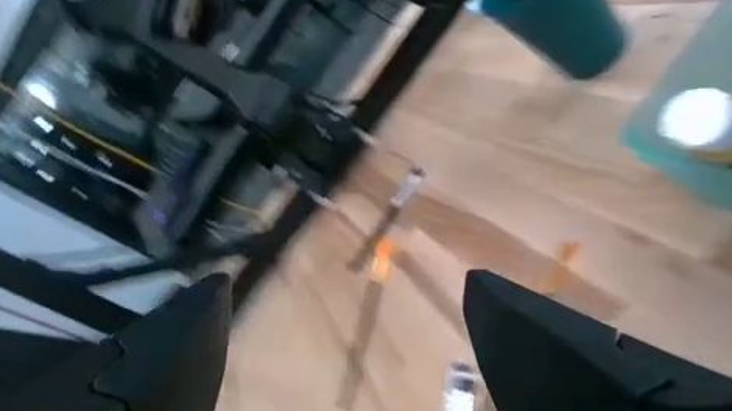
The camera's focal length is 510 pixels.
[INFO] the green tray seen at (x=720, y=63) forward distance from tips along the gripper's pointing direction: 0.200m
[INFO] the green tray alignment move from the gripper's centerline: right by 0.225m; up by 0.030m
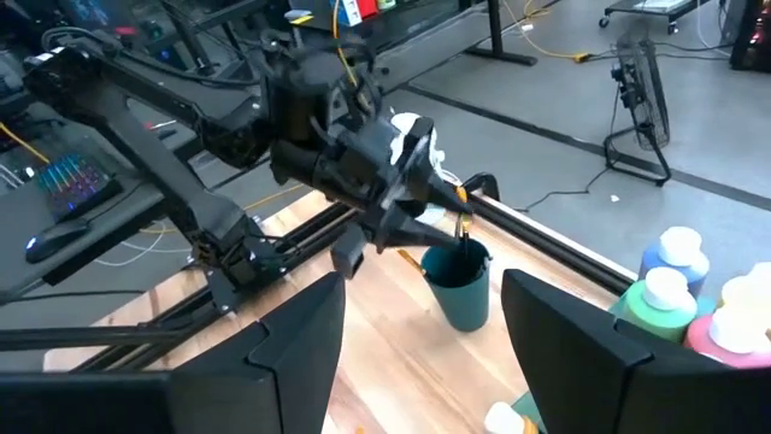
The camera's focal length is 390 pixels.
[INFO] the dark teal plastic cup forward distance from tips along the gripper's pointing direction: 0.346m
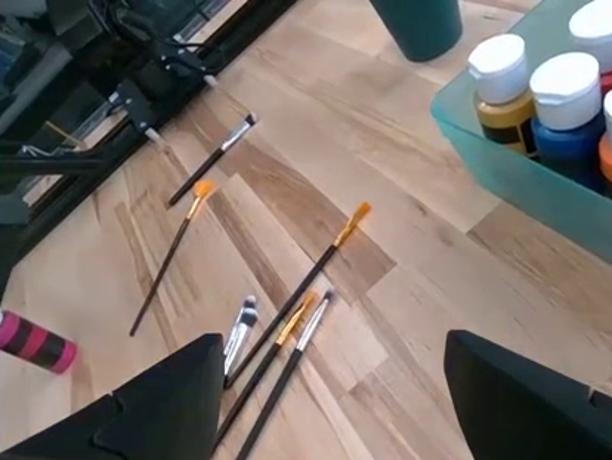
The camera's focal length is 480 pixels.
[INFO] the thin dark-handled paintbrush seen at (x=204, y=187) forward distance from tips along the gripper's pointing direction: 0.412m
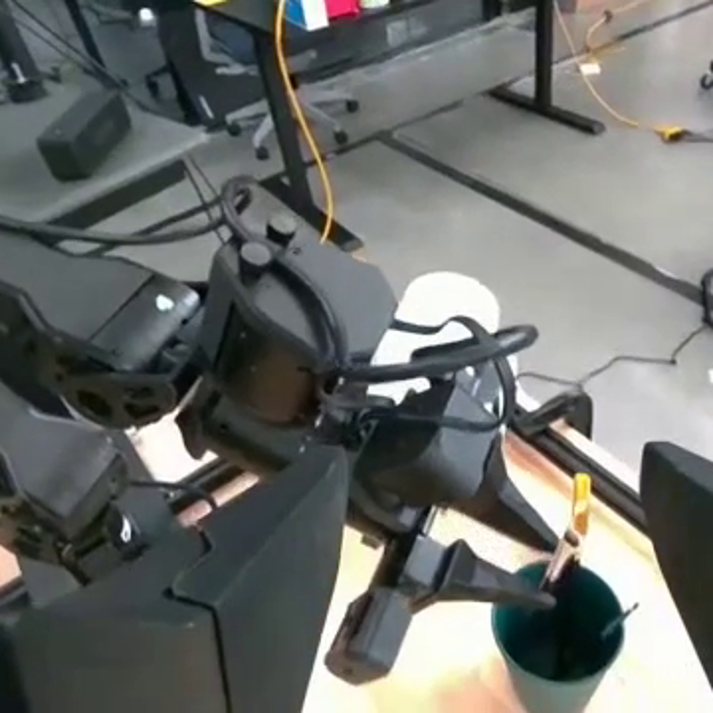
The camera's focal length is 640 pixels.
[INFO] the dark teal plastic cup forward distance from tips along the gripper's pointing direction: 0.246m
